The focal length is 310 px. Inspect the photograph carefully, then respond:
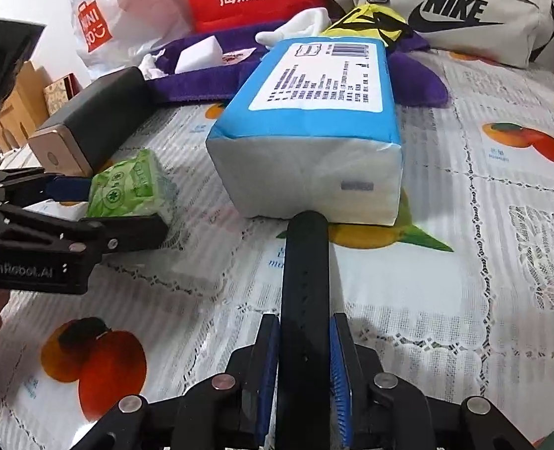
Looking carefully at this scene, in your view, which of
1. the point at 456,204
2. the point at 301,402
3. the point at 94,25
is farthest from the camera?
the point at 94,25

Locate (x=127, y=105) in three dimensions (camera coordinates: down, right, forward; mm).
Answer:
(-124, -155, 271)

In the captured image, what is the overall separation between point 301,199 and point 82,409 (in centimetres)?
15.9

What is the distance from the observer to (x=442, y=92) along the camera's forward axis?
0.761 feet

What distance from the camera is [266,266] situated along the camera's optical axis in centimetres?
14.8

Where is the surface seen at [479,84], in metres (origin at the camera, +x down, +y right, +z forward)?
(-0.165, 0.223, 0.263)

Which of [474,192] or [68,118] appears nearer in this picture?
[474,192]

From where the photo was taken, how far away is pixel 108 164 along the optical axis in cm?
25.8

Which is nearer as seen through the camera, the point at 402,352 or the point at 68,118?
the point at 402,352

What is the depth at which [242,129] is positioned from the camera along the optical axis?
134 mm

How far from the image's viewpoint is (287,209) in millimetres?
160

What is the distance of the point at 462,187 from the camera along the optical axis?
0.163 meters

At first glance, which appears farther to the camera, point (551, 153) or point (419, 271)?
point (551, 153)

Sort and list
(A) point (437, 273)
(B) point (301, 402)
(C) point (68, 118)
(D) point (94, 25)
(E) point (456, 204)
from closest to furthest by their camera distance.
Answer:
(B) point (301, 402)
(A) point (437, 273)
(E) point (456, 204)
(C) point (68, 118)
(D) point (94, 25)

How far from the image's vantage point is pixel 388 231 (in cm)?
15.0

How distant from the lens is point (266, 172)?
0.471 feet

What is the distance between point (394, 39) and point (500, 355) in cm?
27.3

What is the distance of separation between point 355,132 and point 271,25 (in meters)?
0.385

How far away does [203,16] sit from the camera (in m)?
0.445

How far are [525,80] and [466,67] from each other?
96 mm

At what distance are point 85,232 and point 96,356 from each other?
0.067 metres

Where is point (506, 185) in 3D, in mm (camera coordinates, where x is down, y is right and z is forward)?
(-29, 149, 158)

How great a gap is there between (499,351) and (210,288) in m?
0.138
